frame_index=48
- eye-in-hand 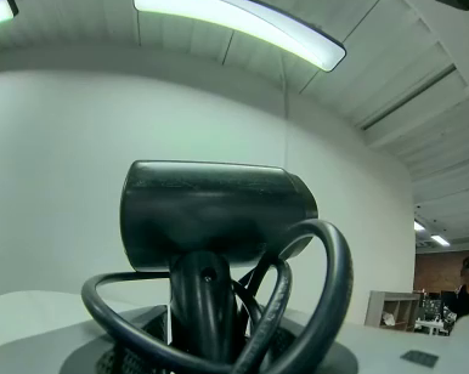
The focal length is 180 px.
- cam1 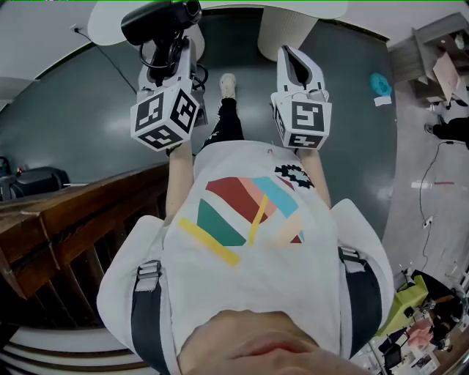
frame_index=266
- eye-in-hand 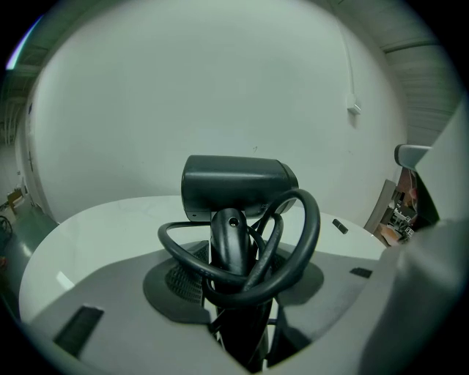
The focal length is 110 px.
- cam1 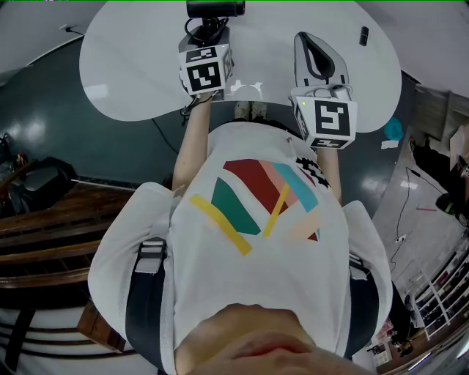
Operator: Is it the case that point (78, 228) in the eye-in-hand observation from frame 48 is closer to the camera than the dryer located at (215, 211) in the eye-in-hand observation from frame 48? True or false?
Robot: false
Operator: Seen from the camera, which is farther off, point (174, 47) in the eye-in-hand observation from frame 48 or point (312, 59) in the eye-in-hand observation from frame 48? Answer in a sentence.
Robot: Checking point (174, 47) in the eye-in-hand observation from frame 48 against point (312, 59) in the eye-in-hand observation from frame 48, the farther from the camera turns out to be point (174, 47) in the eye-in-hand observation from frame 48.
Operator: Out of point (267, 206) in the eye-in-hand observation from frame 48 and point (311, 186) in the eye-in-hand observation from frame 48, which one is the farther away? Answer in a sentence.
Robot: From the camera's viewpoint, the farther of point (267, 206) in the eye-in-hand observation from frame 48 and point (311, 186) in the eye-in-hand observation from frame 48 is point (311, 186) in the eye-in-hand observation from frame 48.
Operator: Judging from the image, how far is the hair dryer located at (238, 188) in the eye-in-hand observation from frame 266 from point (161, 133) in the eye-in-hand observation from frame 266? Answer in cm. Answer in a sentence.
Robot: In the real scene, the hair dryer located at (238, 188) in the eye-in-hand observation from frame 266 and point (161, 133) in the eye-in-hand observation from frame 266 are separated by 42.5 cm, point to point.
